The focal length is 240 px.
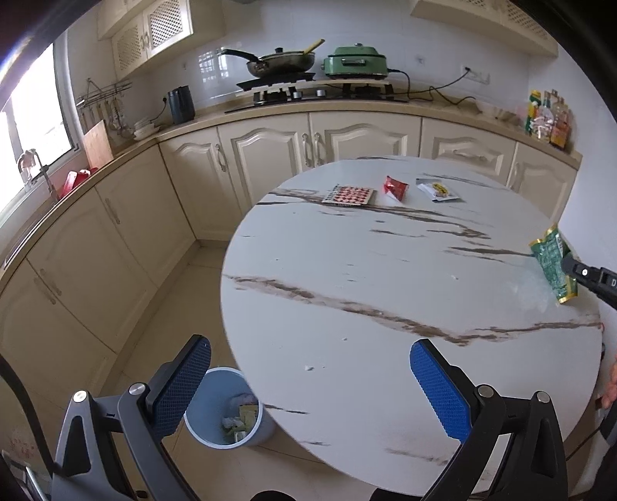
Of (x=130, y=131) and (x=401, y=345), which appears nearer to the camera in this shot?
(x=401, y=345)

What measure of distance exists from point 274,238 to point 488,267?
26.3cm

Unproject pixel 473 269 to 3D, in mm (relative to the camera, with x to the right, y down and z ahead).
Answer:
(190, -3, 229)

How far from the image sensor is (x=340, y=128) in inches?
31.04

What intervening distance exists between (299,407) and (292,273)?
0.137 metres

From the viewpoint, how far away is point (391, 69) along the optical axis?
0.712 metres

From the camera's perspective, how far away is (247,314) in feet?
0.743

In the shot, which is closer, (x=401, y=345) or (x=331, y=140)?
(x=401, y=345)

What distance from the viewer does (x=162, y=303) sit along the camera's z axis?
3.871 feet

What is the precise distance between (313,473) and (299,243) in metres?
0.740

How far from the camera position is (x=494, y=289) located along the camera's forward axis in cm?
20.6

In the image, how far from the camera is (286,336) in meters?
0.206

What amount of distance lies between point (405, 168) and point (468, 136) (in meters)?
0.540

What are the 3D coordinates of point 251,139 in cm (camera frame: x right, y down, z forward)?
(-21.4, -54.8, 89.7)

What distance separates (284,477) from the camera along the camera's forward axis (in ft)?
1.930

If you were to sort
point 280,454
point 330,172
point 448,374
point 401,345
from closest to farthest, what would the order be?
point 448,374 < point 401,345 < point 330,172 < point 280,454

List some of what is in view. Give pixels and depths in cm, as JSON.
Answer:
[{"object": "green cooker", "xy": [356, 64], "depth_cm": 65.1}, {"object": "small red wrapper", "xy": [395, 188], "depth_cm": 34.7}, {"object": "wok", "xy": [284, 64], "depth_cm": 75.9}, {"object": "pale blue bin", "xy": [221, 407], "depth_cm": 69.7}, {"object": "white sachet", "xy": [438, 190], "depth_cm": 35.4}, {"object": "red-checked packet", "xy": [349, 195], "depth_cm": 35.8}]

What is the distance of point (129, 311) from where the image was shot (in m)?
0.960
